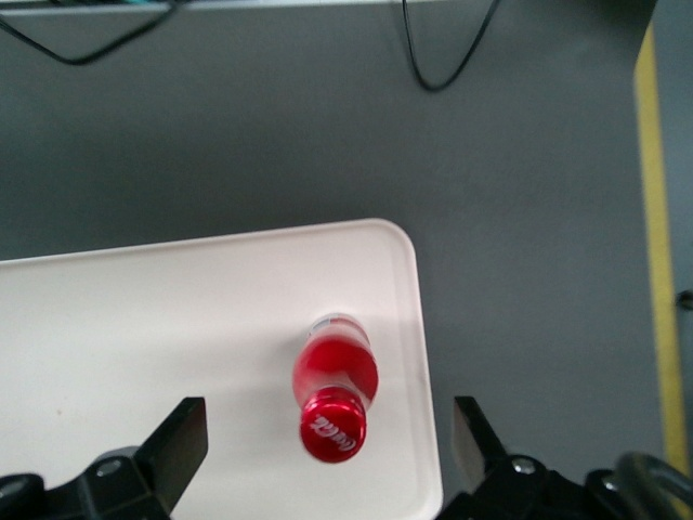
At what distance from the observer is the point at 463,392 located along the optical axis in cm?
34.0

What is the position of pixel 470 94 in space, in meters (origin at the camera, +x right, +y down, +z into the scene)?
(0.097, -0.135, 0.338)

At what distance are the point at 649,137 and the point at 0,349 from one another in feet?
1.809

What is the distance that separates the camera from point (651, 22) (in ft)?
1.122

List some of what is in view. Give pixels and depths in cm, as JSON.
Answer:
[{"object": "tray", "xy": [152, 324], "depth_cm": 33.0}]

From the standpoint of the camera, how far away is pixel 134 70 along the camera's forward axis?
33.0cm

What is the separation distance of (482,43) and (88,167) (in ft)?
1.092

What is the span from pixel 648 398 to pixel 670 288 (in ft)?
0.307

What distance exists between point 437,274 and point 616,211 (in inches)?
6.23

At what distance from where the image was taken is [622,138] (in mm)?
342

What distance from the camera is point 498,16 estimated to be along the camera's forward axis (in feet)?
1.110

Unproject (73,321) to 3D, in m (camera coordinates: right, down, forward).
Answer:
(-0.221, 0.048, 0.328)

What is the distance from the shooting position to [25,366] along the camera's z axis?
32.7 cm

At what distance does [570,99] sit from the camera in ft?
1.117

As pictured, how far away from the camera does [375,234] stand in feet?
1.104
